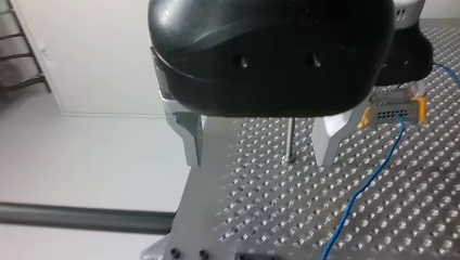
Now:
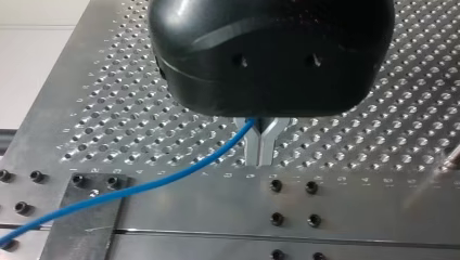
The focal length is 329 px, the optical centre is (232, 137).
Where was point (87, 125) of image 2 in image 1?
[234, 210]
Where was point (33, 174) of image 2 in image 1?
[201, 253]
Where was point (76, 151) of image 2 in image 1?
[230, 232]
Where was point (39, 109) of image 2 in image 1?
[191, 195]
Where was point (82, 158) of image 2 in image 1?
[237, 239]
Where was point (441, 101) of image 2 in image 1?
out of view
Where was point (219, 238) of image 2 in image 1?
out of view
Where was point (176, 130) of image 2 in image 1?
[312, 217]
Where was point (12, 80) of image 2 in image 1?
[80, 162]
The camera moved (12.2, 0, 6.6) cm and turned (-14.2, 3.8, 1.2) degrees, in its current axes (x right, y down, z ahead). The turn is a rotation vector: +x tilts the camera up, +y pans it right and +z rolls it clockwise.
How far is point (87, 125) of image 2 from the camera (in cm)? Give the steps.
Same point in image 1: (234, 210)
Lens distortion: small
Corrected for the turn = (234, 210) rotated by (14.2, -3.8, -1.2) degrees = (213, 127)
Parallax in x = 213 - 87 = 126 px
Pixels from centre = 213 - 232 = -19 px
Depth = (focal length * move right - pixels from centre * move ahead) / parallax = (329 * 12.2 - (-19) * 6.6) / 126 = (4013.8 - (-125.4)) / 126 = 4139.2 / 126 = 32.9 cm
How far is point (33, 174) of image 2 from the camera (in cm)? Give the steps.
Same point in image 1: (201, 253)
Lens distortion: small
Corrected for the turn = (201, 253) rotated by (14.2, -3.8, -1.2) degrees = (182, 168)
Parallax in x = 182 - 33 = 149 px
Pixels from centre = 182 - 232 = -50 px
Depth = (focal length * move right - pixels from centre * move ahead) / parallax = (329 * 12.2 - (-50) * 6.6) / 149 = (4013.8 - (-330)) / 149 = 4343.8 / 149 = 29.2 cm
